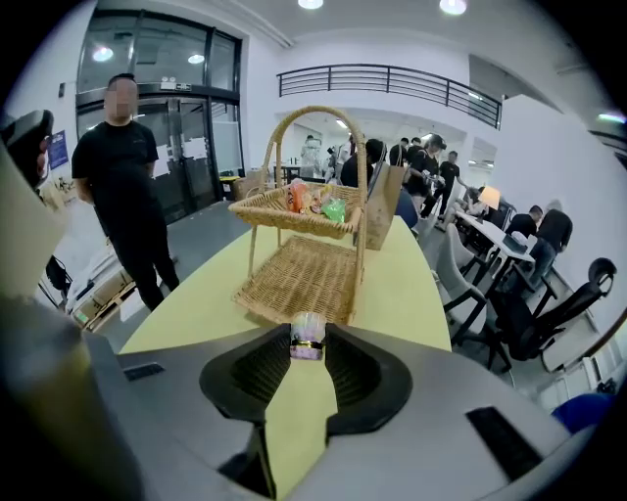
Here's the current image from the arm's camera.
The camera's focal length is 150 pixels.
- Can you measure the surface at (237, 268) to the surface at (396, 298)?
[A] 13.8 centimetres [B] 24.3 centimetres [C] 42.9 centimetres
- C
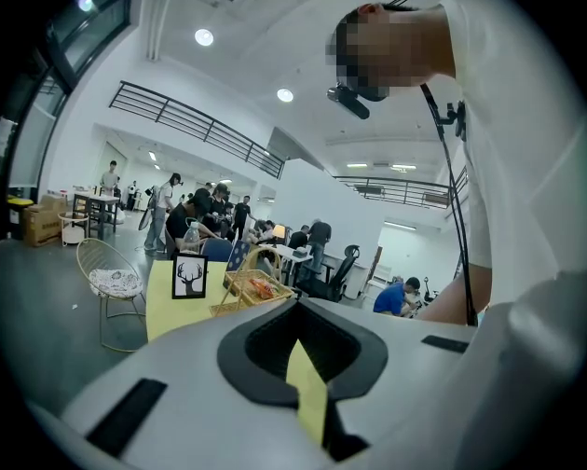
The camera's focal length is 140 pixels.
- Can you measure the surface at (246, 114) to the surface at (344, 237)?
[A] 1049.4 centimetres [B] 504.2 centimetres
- B
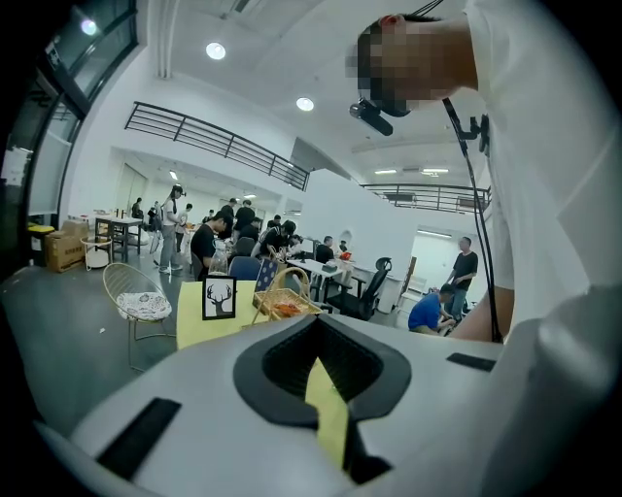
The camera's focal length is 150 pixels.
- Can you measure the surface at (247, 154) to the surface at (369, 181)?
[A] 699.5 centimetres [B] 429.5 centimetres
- A
